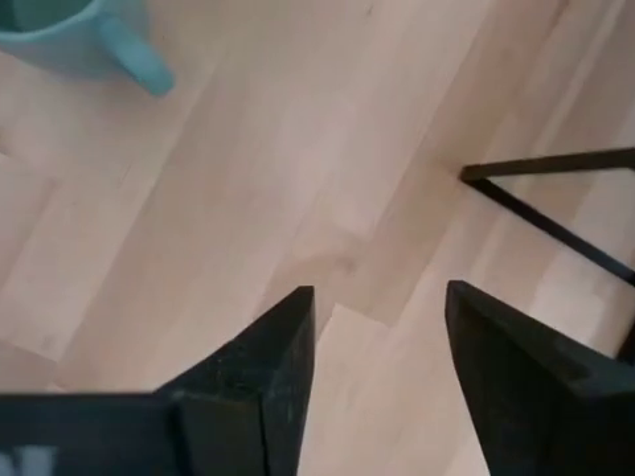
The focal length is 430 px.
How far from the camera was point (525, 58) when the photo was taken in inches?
12.18

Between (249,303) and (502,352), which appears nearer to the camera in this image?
(502,352)

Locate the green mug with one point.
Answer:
[42,28]

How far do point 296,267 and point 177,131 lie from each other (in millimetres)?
115

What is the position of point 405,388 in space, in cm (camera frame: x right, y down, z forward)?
(6.6, 11.1, 31.7)

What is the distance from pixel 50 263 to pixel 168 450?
0.882 ft

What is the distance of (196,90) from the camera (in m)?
0.267

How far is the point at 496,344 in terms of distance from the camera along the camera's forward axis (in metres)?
0.076

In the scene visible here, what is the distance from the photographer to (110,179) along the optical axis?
263mm

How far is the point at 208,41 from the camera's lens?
0.266m

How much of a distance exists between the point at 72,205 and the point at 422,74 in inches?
9.52

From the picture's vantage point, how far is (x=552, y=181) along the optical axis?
324 mm

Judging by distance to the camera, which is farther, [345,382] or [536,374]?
[345,382]

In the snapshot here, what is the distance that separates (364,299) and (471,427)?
0.140 m

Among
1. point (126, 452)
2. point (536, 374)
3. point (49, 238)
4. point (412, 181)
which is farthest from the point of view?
point (412, 181)

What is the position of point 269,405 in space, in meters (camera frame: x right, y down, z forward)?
(-0.007, 0.026, 0.066)

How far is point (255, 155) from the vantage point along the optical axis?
0.278 meters

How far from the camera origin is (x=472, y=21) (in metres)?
0.299
